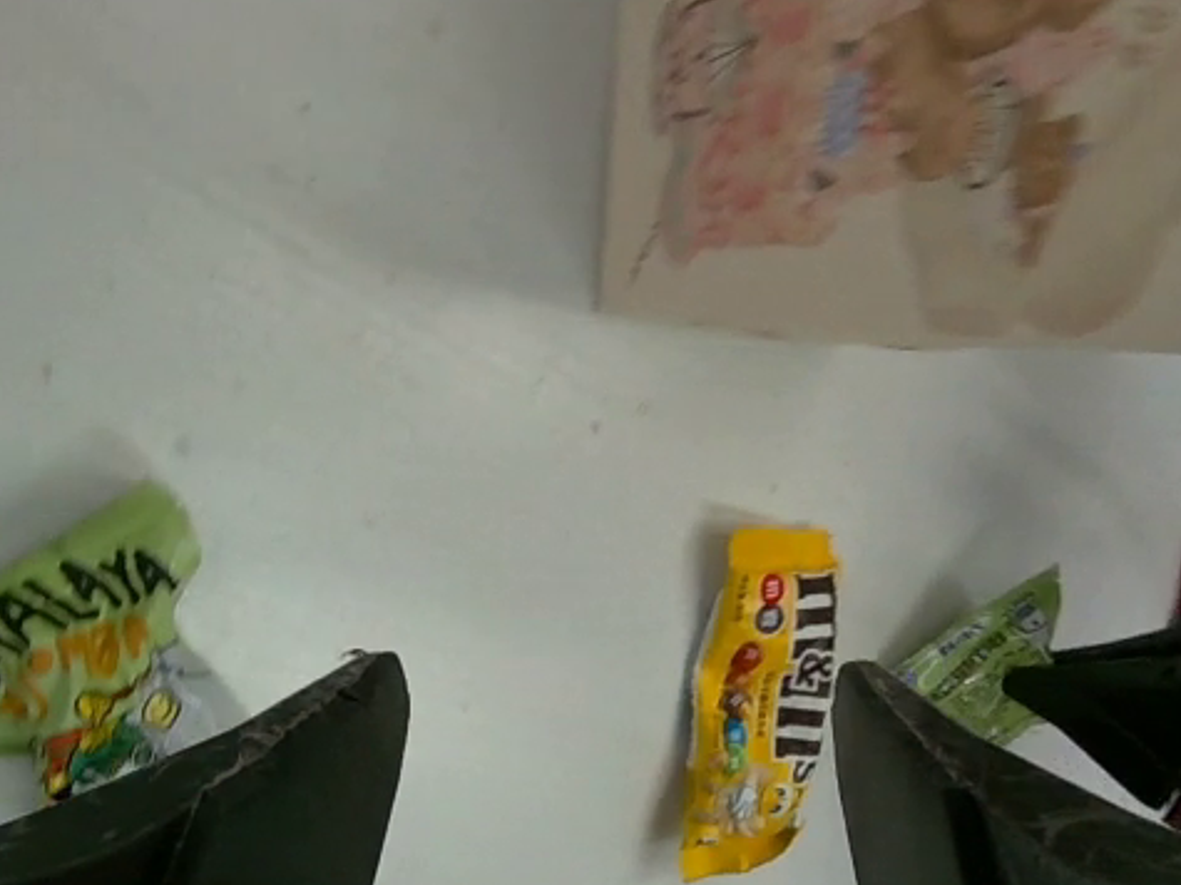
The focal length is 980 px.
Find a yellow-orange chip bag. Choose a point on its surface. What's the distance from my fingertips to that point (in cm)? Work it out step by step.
Where the fingertips would meet: pixel (614, 678), depth: about 14.9 cm
Yellow-orange chip bag: pixel (764, 669), depth: about 36.1 cm
Ahead = object depth - fingertip depth = 36.1 - 14.9 = 21.2 cm
Right of the fingertips: about 4.8 cm
Down from the fingertips: about 2.1 cm
Distance = sqrt(ahead^2 + right^2 + down^2) = sqrt(21.2^2 + 4.8^2 + 2.1^2) = 21.8 cm
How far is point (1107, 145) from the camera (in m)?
0.16
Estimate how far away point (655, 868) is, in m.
0.38
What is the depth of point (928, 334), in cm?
19.9
